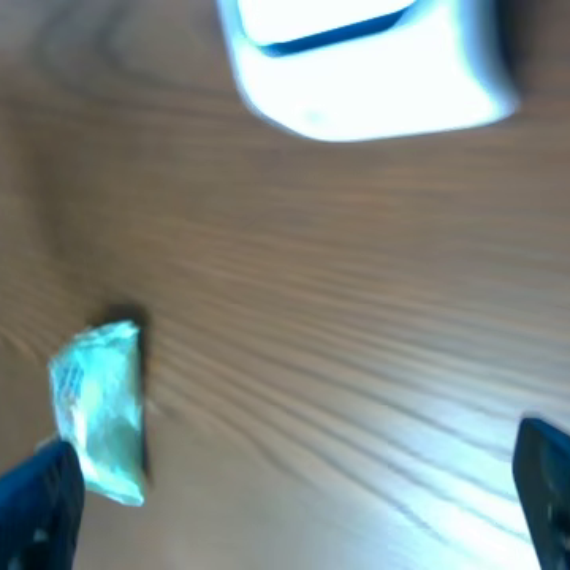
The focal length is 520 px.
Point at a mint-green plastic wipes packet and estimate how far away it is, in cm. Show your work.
Location: (94, 366)
Edge pixels: (93, 329), (100, 492)
Apparent size = sqrt((100 - 93)**2 + (492 - 329)**2) = 163 px
Real size ~ 11.6 cm
Depth = focal length * real size / apparent size = 520 * 11.6 / 163 = 37.0 cm
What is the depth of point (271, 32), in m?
0.185
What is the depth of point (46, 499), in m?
0.077
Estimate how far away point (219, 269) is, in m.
0.307
